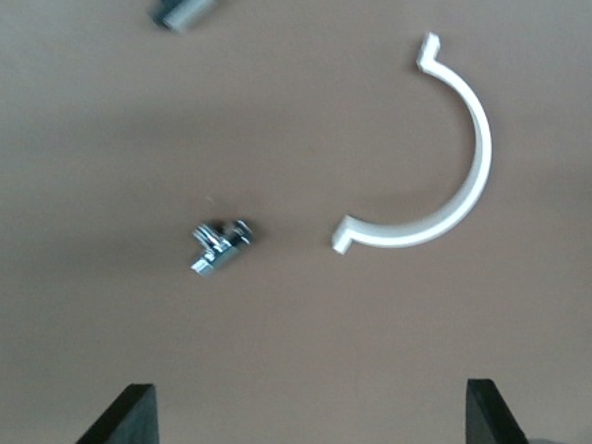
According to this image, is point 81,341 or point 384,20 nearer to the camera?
point 384,20

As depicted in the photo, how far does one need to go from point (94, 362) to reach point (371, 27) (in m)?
0.406

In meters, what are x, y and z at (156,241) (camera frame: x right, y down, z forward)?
(-0.123, 0.017, 0.483)

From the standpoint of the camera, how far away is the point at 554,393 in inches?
20.26

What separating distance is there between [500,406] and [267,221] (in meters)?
0.350

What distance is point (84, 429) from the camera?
1.856ft

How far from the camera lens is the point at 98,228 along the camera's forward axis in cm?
48.2

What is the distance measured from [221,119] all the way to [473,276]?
26.5 centimetres

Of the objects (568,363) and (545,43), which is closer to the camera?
(545,43)

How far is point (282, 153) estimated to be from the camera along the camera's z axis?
17.51 inches

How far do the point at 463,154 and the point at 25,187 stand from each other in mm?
377

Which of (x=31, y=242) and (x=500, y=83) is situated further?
(x=31, y=242)

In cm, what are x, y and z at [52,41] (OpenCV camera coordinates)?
(-19.1, -14.3, 42.5)

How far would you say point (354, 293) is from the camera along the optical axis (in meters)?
0.488

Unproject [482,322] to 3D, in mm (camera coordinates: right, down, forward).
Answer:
(179, 96, 491)

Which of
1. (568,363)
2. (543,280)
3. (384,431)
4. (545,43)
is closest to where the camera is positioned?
(545,43)

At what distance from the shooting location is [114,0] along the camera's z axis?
410mm

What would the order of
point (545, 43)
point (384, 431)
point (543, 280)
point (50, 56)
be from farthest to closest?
point (384, 431)
point (543, 280)
point (50, 56)
point (545, 43)

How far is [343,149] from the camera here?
17.29 inches

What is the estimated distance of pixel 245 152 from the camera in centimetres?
44.7

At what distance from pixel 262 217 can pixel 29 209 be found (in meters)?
0.203

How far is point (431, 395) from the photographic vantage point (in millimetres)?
524

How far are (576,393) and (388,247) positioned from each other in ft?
0.838
